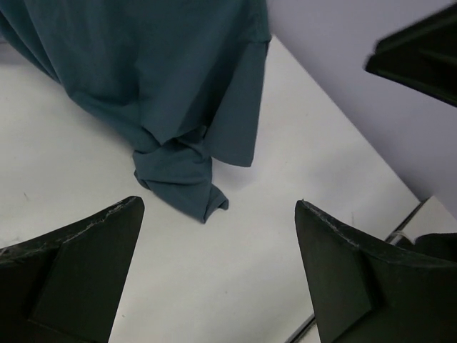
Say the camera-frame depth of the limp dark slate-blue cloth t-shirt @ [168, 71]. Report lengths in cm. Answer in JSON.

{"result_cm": 34.8}

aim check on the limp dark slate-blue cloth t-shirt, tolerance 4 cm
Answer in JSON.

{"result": false}

